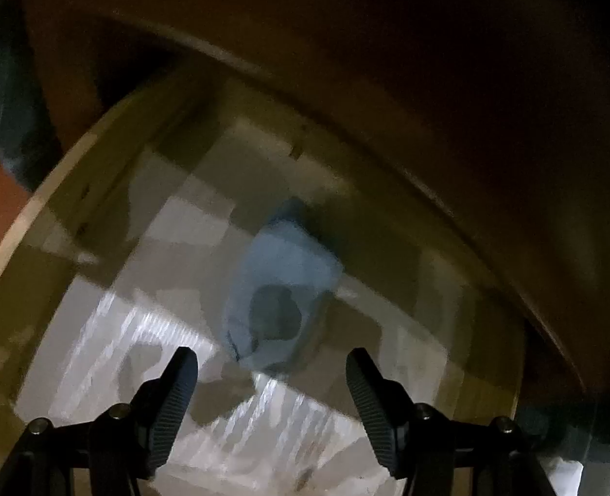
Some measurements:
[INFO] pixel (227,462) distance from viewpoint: 15cm
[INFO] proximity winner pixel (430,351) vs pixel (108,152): Pixel (108,152)
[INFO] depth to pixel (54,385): 12cm
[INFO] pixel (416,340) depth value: 25cm
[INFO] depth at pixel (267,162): 23cm
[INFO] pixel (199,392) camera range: 16cm
